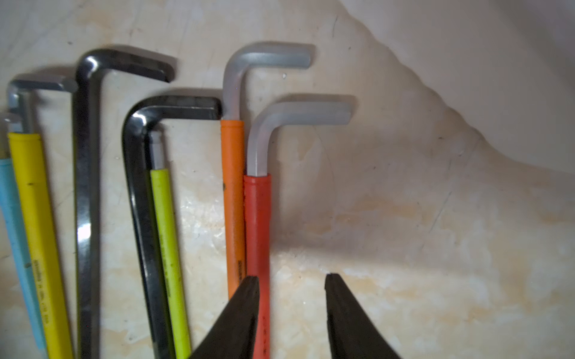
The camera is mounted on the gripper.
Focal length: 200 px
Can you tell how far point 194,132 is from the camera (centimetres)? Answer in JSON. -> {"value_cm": 10.6}
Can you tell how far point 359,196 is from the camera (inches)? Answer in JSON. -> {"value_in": 4.6}
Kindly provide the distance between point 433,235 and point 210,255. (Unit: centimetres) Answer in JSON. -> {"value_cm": 13.7}
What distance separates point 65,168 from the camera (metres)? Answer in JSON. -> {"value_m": 0.106}
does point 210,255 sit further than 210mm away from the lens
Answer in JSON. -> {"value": false}
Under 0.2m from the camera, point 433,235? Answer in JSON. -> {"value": true}
